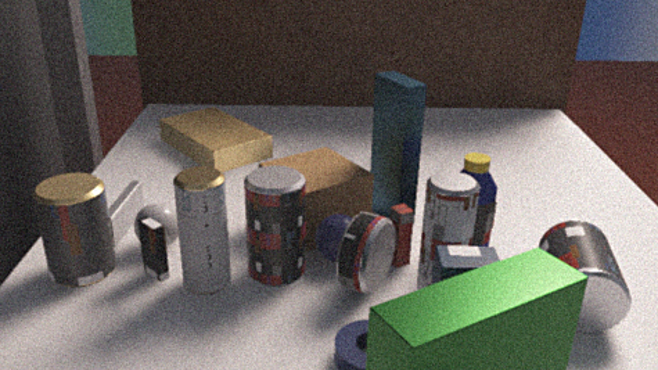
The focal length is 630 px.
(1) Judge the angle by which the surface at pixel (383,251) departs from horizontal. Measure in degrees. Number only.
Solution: 90
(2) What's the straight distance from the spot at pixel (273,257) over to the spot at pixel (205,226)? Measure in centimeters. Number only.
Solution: 8.3
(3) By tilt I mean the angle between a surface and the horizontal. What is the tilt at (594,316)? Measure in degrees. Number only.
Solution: 90
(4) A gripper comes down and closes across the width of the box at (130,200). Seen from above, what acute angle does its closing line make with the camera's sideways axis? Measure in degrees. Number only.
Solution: 4
